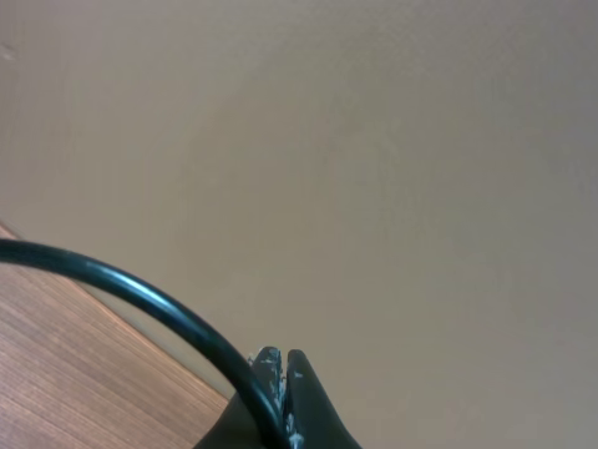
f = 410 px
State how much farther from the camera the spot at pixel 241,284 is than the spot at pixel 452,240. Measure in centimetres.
Around 8.1 cm deeper.
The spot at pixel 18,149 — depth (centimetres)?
Estimated at 51.9 cm.
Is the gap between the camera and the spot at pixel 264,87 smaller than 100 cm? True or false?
true
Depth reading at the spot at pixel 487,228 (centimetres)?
About 46.2 cm.
